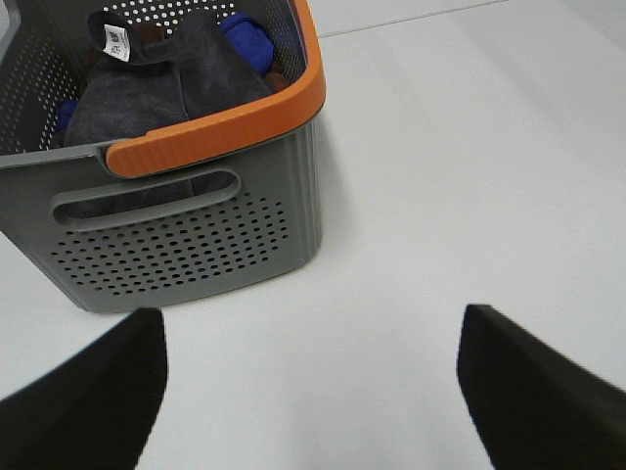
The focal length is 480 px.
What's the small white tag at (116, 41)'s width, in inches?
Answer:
1.0
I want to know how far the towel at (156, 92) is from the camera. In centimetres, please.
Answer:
48.6
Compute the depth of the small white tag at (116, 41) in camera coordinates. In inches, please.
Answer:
19.0
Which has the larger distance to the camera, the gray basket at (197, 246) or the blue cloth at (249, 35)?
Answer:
blue cloth
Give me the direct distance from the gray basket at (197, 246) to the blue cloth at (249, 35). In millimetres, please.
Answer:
287
